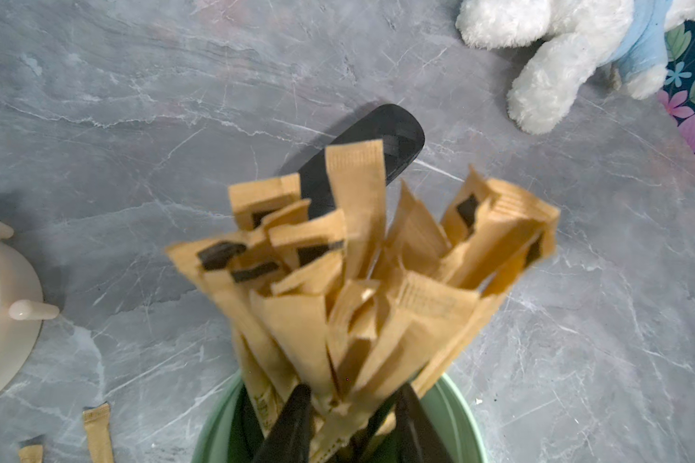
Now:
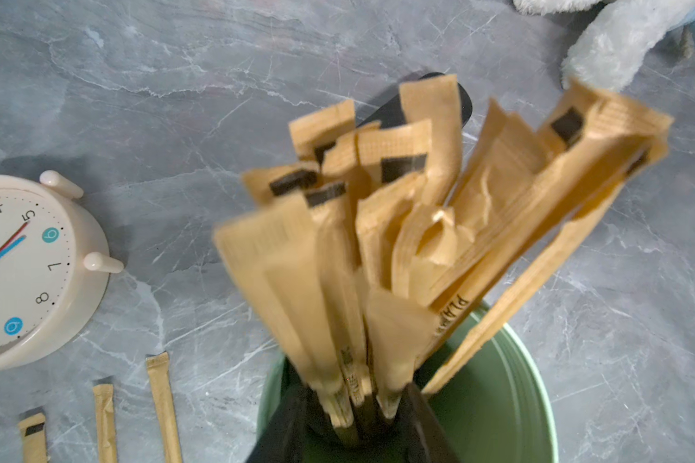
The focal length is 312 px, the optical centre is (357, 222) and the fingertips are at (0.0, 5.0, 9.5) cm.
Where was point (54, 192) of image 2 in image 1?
out of view
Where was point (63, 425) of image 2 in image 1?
out of view
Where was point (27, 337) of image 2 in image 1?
out of view
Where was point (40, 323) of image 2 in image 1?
out of view
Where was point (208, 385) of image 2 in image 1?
[154, 436]
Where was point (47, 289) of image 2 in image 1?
out of view
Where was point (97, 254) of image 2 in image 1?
[25, 301]
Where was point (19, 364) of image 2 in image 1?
out of view
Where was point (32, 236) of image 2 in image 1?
out of view
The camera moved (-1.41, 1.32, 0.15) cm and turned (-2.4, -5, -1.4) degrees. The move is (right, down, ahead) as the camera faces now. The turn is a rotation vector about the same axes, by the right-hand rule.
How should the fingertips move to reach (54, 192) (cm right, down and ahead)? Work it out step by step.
Same point in image 1: out of view, so can't triangulate
Depth by eye ≈ 22.3 cm
Right of the camera = (x − centre x) × depth ÷ focal length = (54 − 357) × 22.3 ÷ 312 = -21.7 cm
Down from the camera = (y − centre y) × depth ÷ focal length = (192 − 222) × 22.3 ÷ 312 = -2.1 cm
Offset = (right, down, depth) − fingertips = (-21.7, -2.1, 22.3) − (0.0, 5.0, 9.5) = (-21.7, -7.1, 12.8) cm
Is that point where the fingertips would close? no
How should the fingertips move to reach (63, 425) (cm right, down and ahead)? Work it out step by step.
Same point in image 1: out of view, so can't triangulate
Depth by eye ≈ 21.5 cm
Right of the camera ≈ -20.4 cm
Down from the camera ≈ 13.2 cm
Offset = (right, down, depth) − fingertips = (-20.4, 13.2, 21.5) − (0.0, 5.0, 9.5) = (-20.4, 8.2, 12.0) cm
Is that point where the fingertips would close? no
